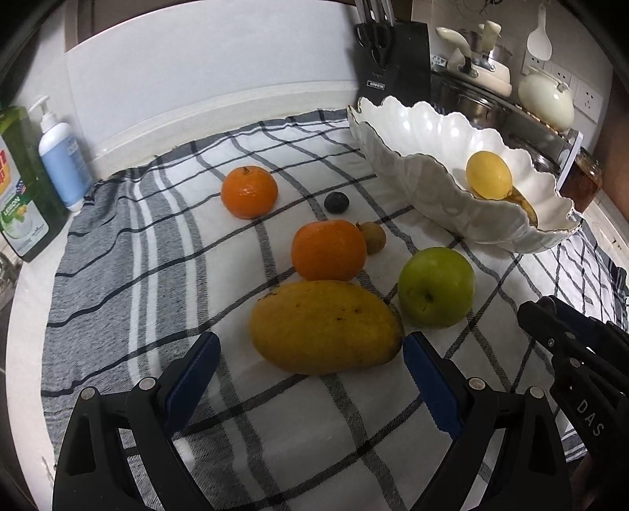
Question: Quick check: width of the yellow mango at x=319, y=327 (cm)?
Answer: 4.5 centimetres, roughly.

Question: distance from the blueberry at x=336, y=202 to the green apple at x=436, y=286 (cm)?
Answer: Just about 11.5 centimetres.

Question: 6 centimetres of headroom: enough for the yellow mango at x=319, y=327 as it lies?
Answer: Yes

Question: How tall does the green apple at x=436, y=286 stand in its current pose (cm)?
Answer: I'd say 4.2 centimetres.

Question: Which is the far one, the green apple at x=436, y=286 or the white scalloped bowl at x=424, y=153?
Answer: The white scalloped bowl is further.

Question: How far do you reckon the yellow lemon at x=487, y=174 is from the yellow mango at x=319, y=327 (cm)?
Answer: I'd say 24.2 centimetres.

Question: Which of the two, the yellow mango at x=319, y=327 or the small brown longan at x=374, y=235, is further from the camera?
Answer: The small brown longan.

